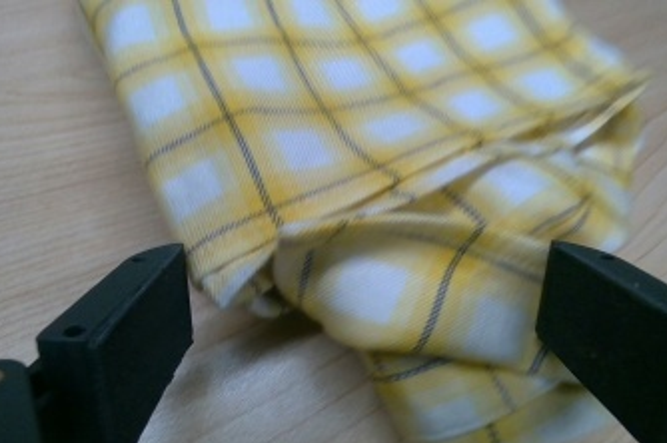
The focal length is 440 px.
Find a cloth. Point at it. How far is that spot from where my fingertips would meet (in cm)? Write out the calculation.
Where the fingertips would meet: pixel (354, 268), depth: about 11.4 cm
Cloth: pixel (386, 140), depth: about 11.8 cm
Forward = object depth - fingertip depth = 11.8 - 11.4 = 0.4 cm
Right of the fingertips: about 0.9 cm
Down from the fingertips: about -3.4 cm
Straight-line distance = sqrt(forward^2 + right^2 + down^2) = sqrt(0.4^2 + 0.9^2 + (-3.4)^2) = 3.5 cm
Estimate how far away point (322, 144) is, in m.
0.11
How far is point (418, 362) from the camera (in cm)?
9.7
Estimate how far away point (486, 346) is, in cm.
8.8
